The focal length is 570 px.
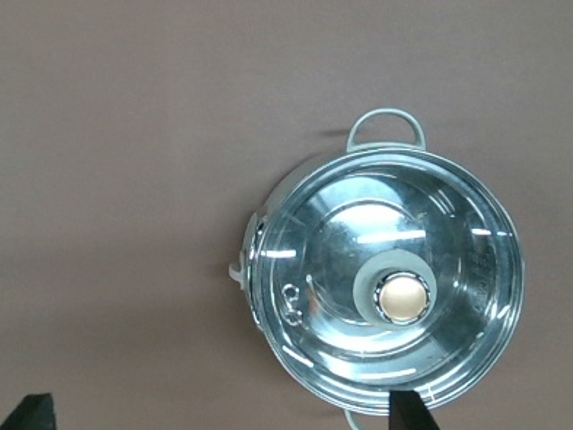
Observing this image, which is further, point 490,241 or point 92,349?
point 92,349

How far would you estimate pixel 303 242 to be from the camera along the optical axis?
0.607 metres

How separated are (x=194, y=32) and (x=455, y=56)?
286 millimetres

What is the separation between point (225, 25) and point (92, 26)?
145mm

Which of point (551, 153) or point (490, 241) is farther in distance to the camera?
point (551, 153)

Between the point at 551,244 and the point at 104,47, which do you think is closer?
the point at 104,47

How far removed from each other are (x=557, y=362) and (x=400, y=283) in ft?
1.026

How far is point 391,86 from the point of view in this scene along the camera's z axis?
0.619 meters

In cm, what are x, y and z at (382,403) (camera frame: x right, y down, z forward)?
(8.6, 16.9, 51.7)

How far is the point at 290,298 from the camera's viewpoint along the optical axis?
20.51 inches

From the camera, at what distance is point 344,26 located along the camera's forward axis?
611 mm

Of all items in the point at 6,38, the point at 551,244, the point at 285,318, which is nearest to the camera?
the point at 285,318

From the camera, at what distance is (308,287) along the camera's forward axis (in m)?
0.592

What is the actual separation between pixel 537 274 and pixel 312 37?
364 mm

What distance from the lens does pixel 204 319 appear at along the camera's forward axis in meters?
0.634

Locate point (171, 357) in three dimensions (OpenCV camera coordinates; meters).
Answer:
(-0.131, 0.161, 0.637)

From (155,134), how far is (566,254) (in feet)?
1.564

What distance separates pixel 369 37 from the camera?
2.011 ft

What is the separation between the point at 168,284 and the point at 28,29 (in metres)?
0.320

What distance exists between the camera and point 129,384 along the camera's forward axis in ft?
2.091

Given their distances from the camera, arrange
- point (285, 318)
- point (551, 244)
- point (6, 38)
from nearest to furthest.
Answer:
point (285, 318), point (6, 38), point (551, 244)

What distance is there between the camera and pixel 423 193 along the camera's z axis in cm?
57.8

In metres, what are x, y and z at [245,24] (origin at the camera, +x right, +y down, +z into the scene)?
(-0.045, -0.208, 0.606)
